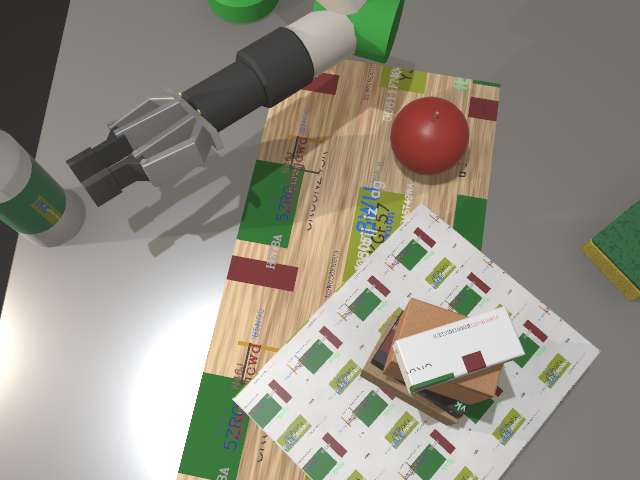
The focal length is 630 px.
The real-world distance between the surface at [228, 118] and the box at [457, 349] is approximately 0.281 meters.
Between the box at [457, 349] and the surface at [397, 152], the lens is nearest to the box at [457, 349].
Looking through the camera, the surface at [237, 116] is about 0.533 meters away.
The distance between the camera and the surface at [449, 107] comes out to 0.604 meters.
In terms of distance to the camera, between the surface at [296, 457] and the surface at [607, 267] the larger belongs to the surface at [607, 267].
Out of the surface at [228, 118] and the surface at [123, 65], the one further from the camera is the surface at [123, 65].
